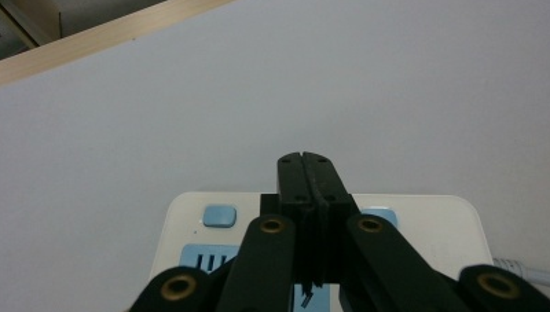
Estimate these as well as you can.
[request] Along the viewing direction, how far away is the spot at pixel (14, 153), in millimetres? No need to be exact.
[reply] 255 millimeters.
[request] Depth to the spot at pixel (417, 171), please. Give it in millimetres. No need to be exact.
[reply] 201 millimeters.
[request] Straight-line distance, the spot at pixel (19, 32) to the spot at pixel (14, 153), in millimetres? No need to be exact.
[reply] 1536 millimeters.
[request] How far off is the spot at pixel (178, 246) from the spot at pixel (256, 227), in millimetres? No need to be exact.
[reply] 105 millimeters.
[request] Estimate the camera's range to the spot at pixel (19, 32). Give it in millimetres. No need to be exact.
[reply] 1348 millimeters.
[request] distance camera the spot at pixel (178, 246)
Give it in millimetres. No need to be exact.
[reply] 161 millimeters.
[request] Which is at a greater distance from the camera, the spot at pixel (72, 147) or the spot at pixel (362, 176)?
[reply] The spot at pixel (72, 147).
